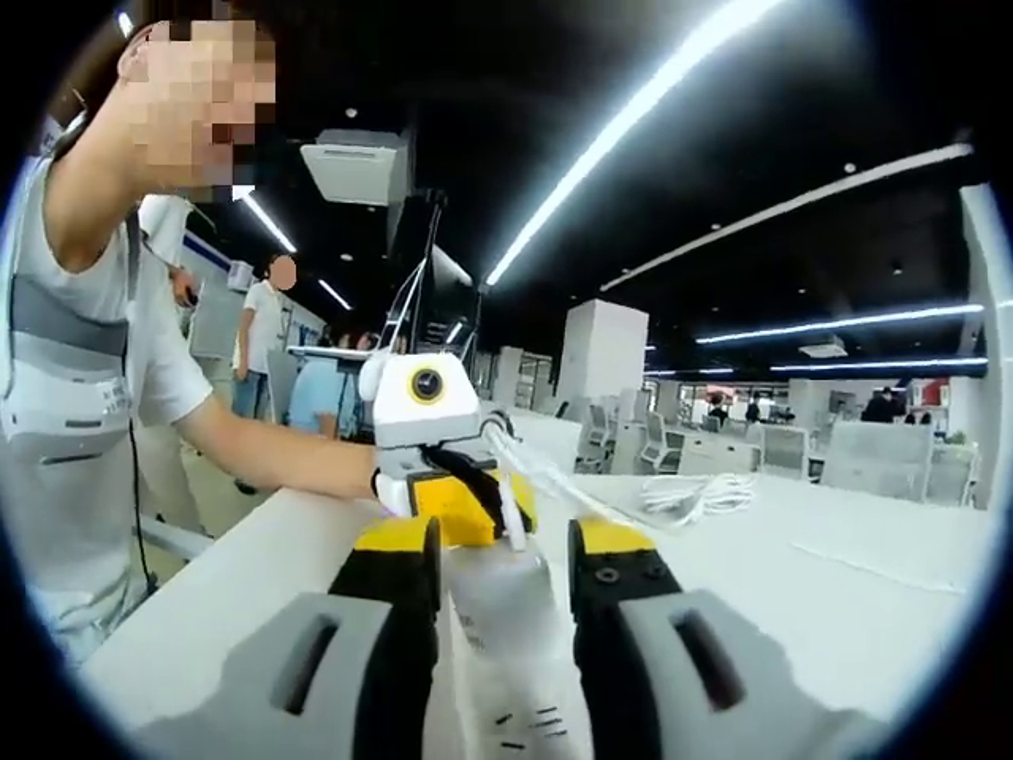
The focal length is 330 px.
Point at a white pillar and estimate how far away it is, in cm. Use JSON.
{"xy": [607, 333], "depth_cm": 491.4}
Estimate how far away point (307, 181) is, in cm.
266.3
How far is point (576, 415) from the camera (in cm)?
478.4
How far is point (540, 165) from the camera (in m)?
2.509
